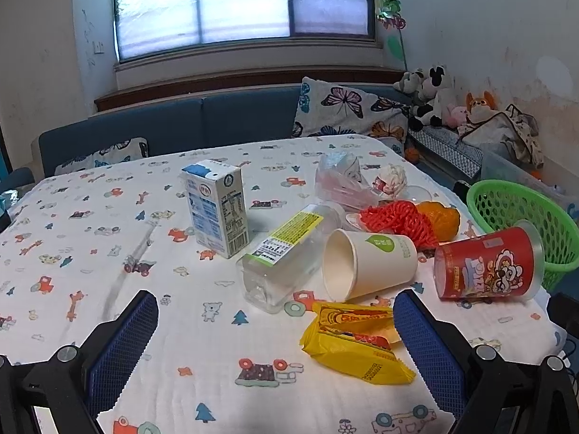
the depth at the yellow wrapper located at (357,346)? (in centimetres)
19.4 cm
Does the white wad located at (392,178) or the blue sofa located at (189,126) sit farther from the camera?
the blue sofa
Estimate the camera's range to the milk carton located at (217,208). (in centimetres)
32.1 cm
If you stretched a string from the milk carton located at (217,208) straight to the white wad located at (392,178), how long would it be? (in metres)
0.269 m
